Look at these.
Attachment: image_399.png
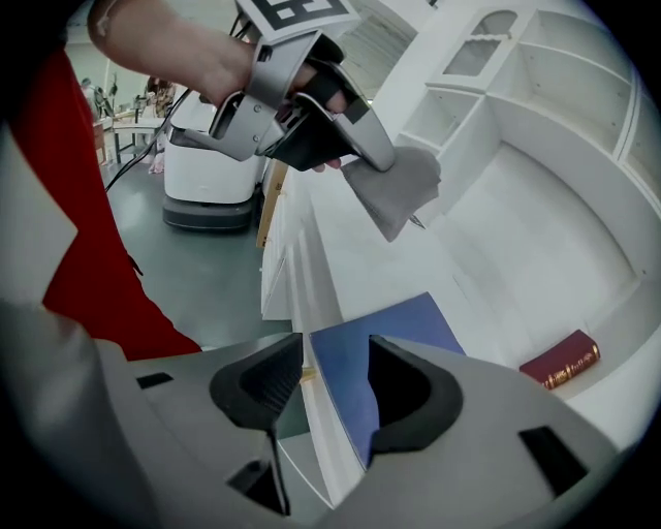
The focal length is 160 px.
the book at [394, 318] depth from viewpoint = 153 mm.
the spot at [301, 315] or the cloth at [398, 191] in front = The cloth at [398, 191].
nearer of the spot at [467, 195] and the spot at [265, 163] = The spot at [467, 195].
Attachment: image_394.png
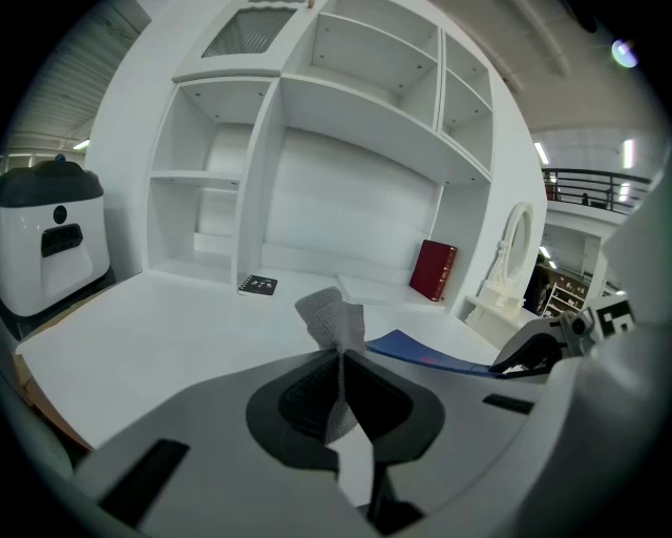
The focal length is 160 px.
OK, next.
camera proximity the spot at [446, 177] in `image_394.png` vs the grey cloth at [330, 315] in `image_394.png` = The grey cloth at [330, 315] in `image_394.png`.
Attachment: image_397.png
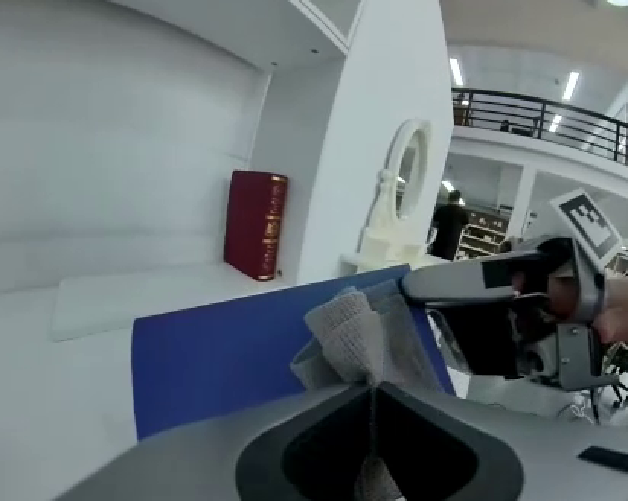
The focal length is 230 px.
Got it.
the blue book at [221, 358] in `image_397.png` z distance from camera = 130 mm.
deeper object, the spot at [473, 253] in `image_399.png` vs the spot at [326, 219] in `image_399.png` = The spot at [473, 253] in `image_399.png`.
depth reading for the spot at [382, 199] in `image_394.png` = 589 mm.
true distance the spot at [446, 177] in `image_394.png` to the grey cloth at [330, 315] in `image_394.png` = 707 mm.
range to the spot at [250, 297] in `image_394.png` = 326 mm.
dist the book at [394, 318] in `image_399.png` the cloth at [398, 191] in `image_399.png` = 133 mm.
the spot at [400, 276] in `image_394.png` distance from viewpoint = 683 mm.
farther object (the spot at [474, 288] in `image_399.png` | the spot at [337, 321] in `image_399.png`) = The spot at [474, 288] in `image_399.png`.
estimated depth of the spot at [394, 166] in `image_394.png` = 553 mm.
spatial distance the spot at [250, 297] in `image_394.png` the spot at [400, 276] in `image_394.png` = 595 mm.
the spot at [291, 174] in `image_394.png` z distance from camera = 502 mm.
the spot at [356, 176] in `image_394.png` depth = 544 mm.
